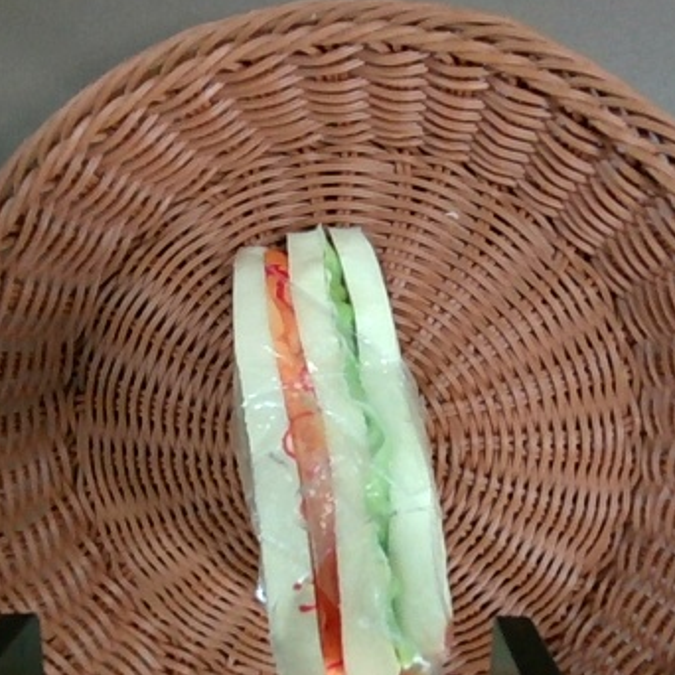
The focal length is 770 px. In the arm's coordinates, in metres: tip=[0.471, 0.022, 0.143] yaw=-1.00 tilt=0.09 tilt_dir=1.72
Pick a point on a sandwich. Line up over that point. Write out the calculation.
Sandwich: pixel (338, 472)
Spot straight below the gripper: (288, 578)
Error right in the image ≈ 0.012 m
Error up in the image ≈ 0.022 m
Image right, in the arm's axes = (cos(yaw), sin(yaw)) = (cos(-1.00), sin(-1.00)) = (0.540, -0.841)
Image up, in the arm's axes = (-sin(yaw), cos(yaw)) = (0.841, 0.540)
Move = error right × image right + error up × image up = 0.012 × (0.540, -0.841) + 0.022 × (0.841, 0.540) = (0.025, 0.002) m
Goal = tip + move = (0.471, 0.022) + (0.025, 0.002) = (0.496, 0.024) m
Distance to move = √(0.025² + 0.002²) = 0.025 m
Already lined up (within 0.02 m)? 0.025 ≥ 0.02, so no
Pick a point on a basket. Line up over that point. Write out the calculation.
Basket: pixel (600, 413)
Spot straight below the gripper: (288, 578)
Error right in the image ≈ 0.102 m
Error up in the image ≈ 0.025 m
Image right, in the arm's axes = (cos(yaw), sin(yaw)) = (cos(-1.00), sin(-1.00)) = (0.540, -0.841)
Image up, in the arm's axes = (-sin(yaw), cos(yaw)) = (0.841, 0.540)
Move = error right × image right + error up × image up = 0.102 × (0.540, -0.841) + 0.025 × (0.841, 0.540) = (0.076, -0.072) m
Goal = tip + move = (0.471, 0.022) + (0.076, -0.072) = (0.547, -0.050) m
Distance to move = √(0.076² + (-0.072)²) = 0.105 m
Already lined up (within 0.02 m)? 0.105 ≥ 0.02, so no
